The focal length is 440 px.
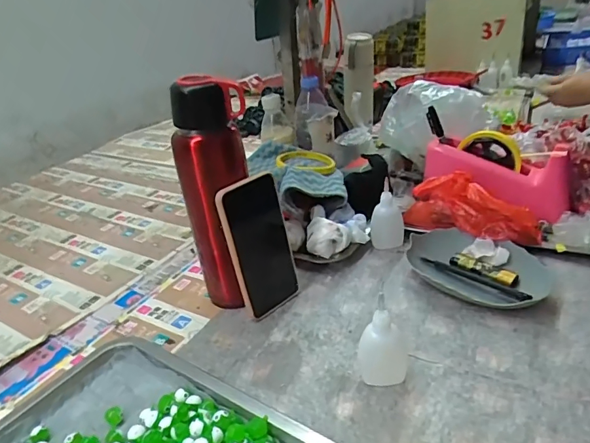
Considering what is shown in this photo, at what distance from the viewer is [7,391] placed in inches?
18.31

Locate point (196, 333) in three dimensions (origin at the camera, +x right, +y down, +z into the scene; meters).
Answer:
(-0.116, 0.131, 0.520)

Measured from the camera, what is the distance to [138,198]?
87.7 centimetres

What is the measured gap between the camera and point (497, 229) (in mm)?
551

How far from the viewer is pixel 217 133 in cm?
46.9

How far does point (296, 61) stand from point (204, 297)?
49.8 centimetres

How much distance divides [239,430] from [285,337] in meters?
0.14

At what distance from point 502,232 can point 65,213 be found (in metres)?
0.75

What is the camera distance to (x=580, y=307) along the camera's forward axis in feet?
1.53

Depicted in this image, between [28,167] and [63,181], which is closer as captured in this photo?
[63,181]

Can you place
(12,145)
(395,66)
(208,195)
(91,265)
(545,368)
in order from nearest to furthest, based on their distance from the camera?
(545,368) < (208,195) < (91,265) < (395,66) < (12,145)

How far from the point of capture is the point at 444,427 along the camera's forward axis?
37.1cm

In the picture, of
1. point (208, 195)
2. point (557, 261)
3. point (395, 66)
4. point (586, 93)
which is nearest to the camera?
point (208, 195)

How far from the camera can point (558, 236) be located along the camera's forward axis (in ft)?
1.78

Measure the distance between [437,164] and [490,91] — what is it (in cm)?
76.6

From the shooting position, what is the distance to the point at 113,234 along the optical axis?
2.450 ft

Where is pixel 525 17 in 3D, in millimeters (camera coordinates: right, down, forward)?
(629, -557, 1210)

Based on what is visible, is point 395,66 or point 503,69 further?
point 395,66

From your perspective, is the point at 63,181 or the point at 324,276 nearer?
the point at 324,276

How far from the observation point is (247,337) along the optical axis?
1.633 ft

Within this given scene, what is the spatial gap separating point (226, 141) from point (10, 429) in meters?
0.34

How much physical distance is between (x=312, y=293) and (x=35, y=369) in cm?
32.3

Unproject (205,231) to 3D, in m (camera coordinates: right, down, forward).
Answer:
(-0.104, 0.011, 0.513)
